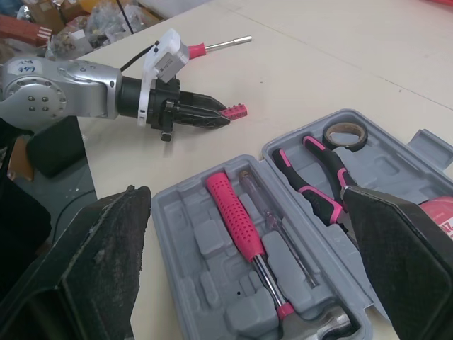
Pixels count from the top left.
**Exchanging the tape roll @ (340, 127) with the frontmost screwdriver @ (248, 180), does the frontmost screwdriver @ (248, 180) travel toward the image's left or right side?**
Right.

**From the camera's view, which side of the frontmost screwdriver @ (248, 180) should you push, right or left, to slide it toward the tape roll @ (340, 127)?**
Left.

**With a gradient filter shading the upper part of the frame, which of the frontmost screwdriver @ (248, 180) or the tape roll @ (340, 127) receives heavier shading?**
The tape roll.

